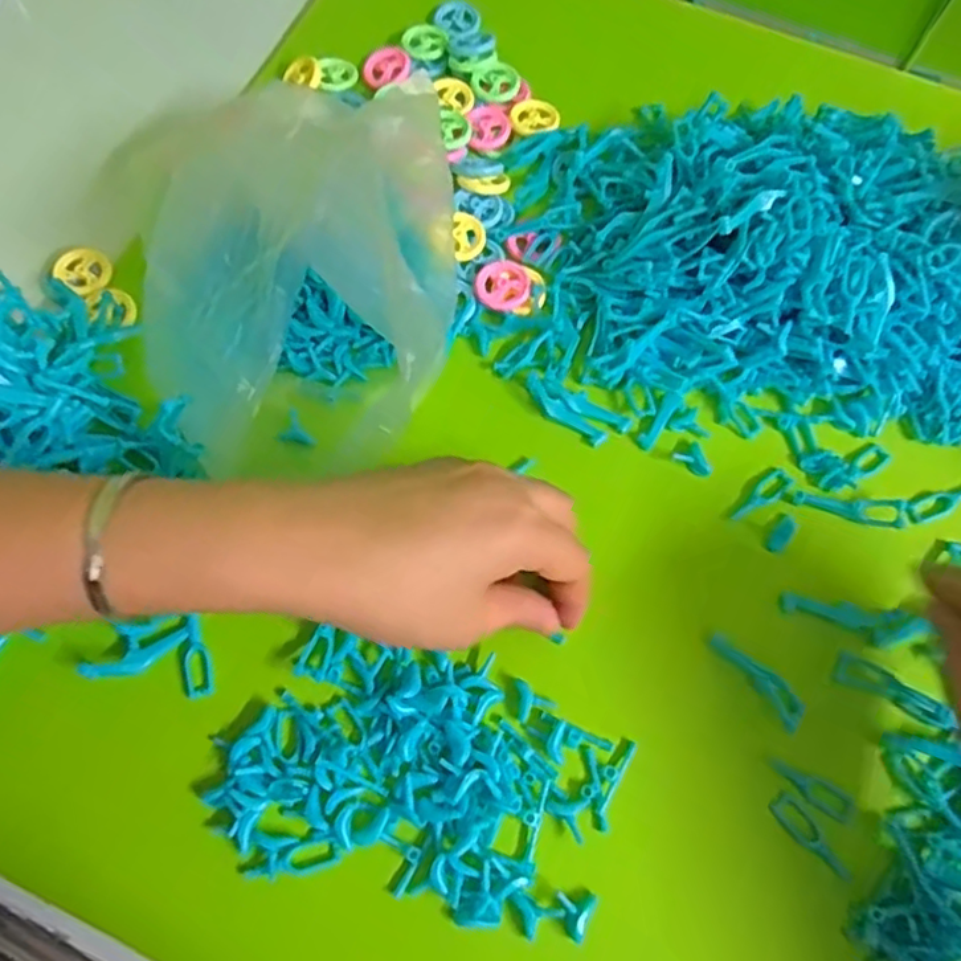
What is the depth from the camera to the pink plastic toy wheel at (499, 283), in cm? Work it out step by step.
Edge pixels: (473, 285), (531, 285)
Real span parallel to the image plane ~ 3.2 cm
Span in the image = 531 - 473 = 58 px
Focal length ~ 750 px
Distance from the camera = focal length * real span / span in the image = 750 * 3.2 / 58 = 41.4 cm
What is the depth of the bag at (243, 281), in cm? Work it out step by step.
Edge pixels: (330, 94), (330, 468)
Real span parallel to the image plane ~ 17.0 cm
Span in the image = 468 - 94 = 374 px
Distance from the camera = focal length * real span / span in the image = 750 * 17.0 / 374 = 34.1 cm
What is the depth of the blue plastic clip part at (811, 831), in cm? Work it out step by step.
Edge pixels: (778, 794), (846, 880)
Real span parallel to the image plane ~ 4.6 cm
Span in the image = sqrt((846 - 778)**2 + (880 - 794)**2) = 110 px
Distance from the camera = focal length * real span / span in the image = 750 * 4.6 / 110 = 31.4 cm
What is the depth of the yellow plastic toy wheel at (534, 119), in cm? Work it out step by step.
Edge pixels: (509, 117), (560, 117)
Real span parallel to the image plane ~ 3.1 cm
Span in the image = 560 - 509 = 51 px
Distance from the camera = focal length * real span / span in the image = 750 * 3.1 / 51 = 45.6 cm
